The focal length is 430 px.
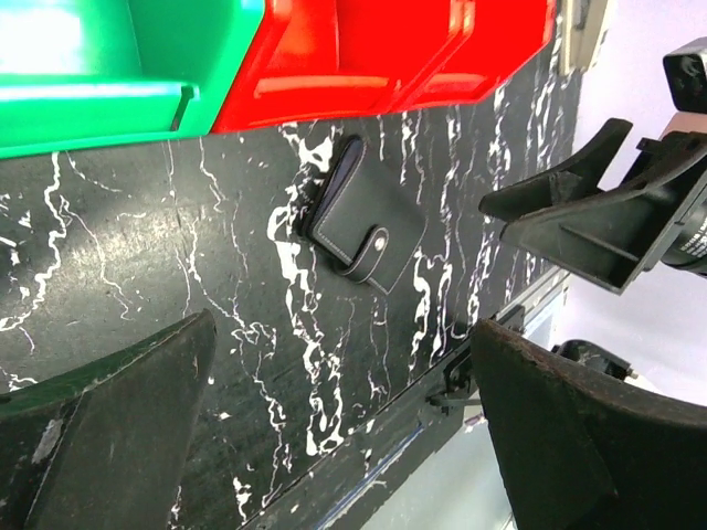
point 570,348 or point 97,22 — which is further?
point 570,348

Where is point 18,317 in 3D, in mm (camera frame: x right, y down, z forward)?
(-134, 20, 175)

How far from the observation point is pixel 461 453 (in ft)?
1.92

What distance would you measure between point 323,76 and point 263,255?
108 millimetres

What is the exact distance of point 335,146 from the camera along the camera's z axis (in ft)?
0.92

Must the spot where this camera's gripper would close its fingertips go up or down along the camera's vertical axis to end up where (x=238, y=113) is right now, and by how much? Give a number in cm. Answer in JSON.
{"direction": "up", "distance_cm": 8.3}

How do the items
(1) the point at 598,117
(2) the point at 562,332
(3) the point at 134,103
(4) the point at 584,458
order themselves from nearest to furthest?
(4) the point at 584,458 → (3) the point at 134,103 → (1) the point at 598,117 → (2) the point at 562,332

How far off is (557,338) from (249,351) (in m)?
0.70

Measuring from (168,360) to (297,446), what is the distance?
0.24m

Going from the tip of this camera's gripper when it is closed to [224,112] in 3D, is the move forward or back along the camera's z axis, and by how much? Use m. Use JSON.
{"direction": "forward", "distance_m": 0.025}

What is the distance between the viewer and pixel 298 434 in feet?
1.06

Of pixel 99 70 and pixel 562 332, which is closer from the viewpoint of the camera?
pixel 99 70

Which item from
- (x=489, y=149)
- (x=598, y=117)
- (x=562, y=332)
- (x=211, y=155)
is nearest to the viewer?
(x=211, y=155)

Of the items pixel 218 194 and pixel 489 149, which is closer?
pixel 218 194

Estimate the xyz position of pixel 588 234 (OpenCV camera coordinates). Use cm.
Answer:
(15.0, -2.1, 26.5)

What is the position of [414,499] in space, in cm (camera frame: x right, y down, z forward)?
(8.2, 27.5, 51.1)

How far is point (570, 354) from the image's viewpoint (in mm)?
478

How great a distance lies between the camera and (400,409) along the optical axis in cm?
43.2

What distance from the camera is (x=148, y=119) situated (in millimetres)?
157

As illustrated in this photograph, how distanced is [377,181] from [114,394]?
233mm

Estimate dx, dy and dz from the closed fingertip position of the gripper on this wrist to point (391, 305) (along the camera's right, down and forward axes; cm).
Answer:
(4.1, 1.3, 22.4)

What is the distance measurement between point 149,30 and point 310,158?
0.382 feet

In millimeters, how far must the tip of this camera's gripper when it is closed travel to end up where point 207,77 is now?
99

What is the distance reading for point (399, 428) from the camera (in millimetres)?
441

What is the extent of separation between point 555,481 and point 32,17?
8.59 inches

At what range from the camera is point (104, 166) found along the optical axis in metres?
0.18

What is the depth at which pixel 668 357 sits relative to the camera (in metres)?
0.67
